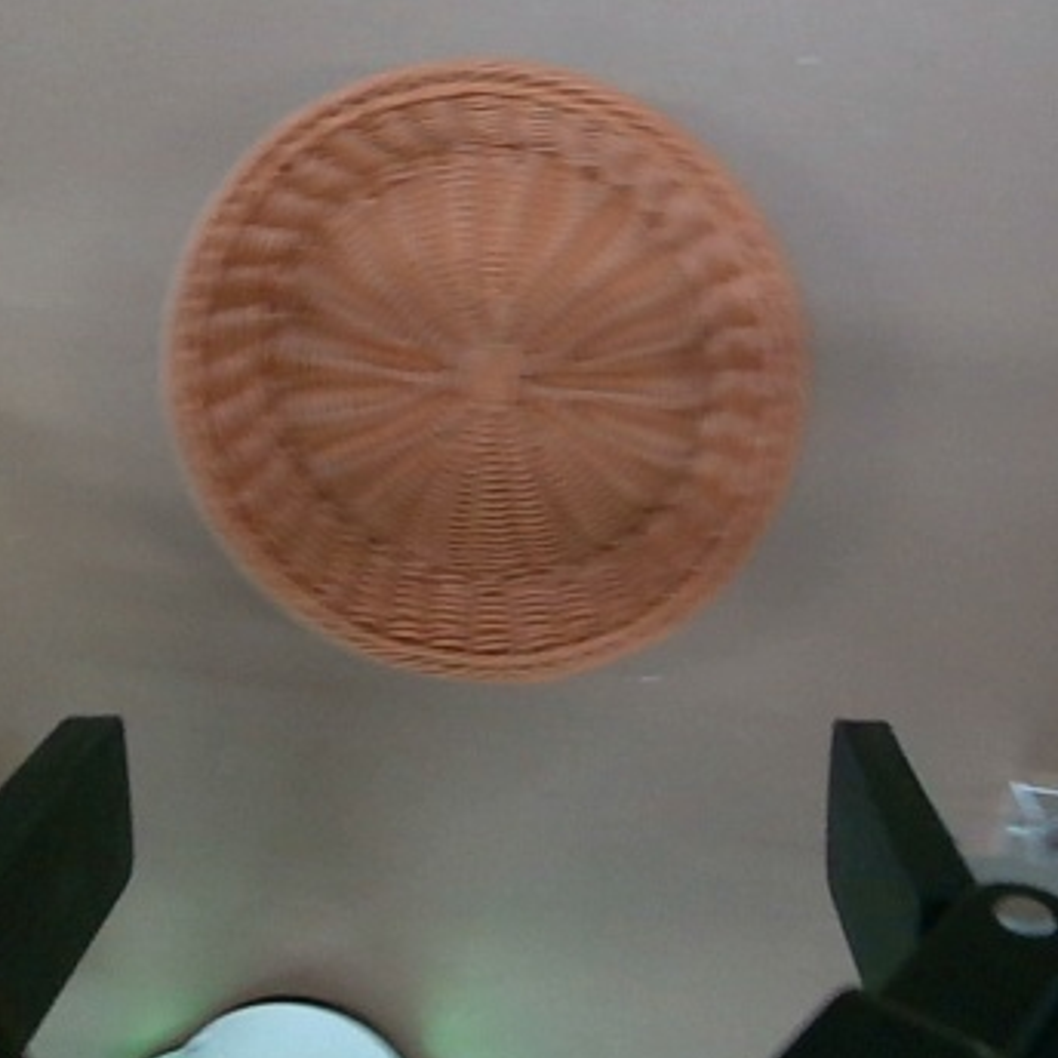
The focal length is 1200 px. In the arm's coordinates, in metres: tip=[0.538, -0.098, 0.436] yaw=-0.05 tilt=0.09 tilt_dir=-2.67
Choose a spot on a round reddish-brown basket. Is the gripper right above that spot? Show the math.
Round reddish-brown basket: pixel (490, 355)
Spot straight below the gripper: (612, 279)
Gap right in the image ≈ -0.061 m
Gap up in the image ≈ -0.039 m
Image right, in the arm's axes = (cos(yaw), sin(yaw)) = (cos(-0.05), sin(-0.05)) = (0.999, -0.050)
Image up, in the arm's axes = (-sin(yaw), cos(yaw)) = (0.050, 0.999)
Move = gap right × image right + gap up × image up = -0.061 × (0.999, -0.050) + (-0.039) × (0.050, 0.999) = (-0.063, -0.036) m
Target = tip + move = (0.538, -0.098) + (-0.063, -0.036) = (0.475, -0.134) m
Distance to move = √((-0.063)² + (-0.036)²) = 0.073 m
Lined up (within 0.02 m)? 0.073 ≥ 0.02, so no
